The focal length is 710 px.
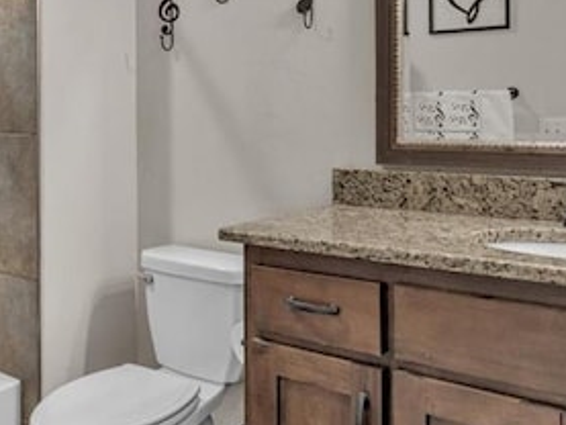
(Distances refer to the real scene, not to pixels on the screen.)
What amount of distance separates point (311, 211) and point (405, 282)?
1.73ft

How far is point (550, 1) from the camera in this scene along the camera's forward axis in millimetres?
1740

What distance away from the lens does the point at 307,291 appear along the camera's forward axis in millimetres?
1493

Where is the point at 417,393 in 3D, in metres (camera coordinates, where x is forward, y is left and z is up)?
(1.39, -0.24, -0.32)

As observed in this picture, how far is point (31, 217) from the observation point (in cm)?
221

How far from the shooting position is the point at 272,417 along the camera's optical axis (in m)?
1.58

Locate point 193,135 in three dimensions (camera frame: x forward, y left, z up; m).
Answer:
(2.35, 0.30, 0.26)

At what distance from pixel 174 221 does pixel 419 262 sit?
1257 mm

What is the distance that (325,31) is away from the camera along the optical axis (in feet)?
6.71

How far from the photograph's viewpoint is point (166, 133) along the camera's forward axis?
2.42 m

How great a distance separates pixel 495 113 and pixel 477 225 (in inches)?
12.3

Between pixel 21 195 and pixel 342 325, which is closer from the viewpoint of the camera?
pixel 342 325

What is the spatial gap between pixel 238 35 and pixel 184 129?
1.24ft

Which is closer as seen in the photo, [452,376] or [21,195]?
[452,376]

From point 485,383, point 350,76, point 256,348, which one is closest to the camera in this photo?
point 485,383

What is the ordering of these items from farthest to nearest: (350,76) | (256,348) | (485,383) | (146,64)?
(146,64) → (350,76) → (256,348) → (485,383)

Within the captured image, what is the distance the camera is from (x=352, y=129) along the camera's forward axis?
2037 millimetres

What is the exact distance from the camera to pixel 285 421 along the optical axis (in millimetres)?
1564

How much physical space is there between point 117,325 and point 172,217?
438 millimetres

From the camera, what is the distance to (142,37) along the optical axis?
243 centimetres

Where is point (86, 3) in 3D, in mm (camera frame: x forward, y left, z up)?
(2265, 654, 698)

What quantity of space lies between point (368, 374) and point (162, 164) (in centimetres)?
125

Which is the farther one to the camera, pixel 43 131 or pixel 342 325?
pixel 43 131
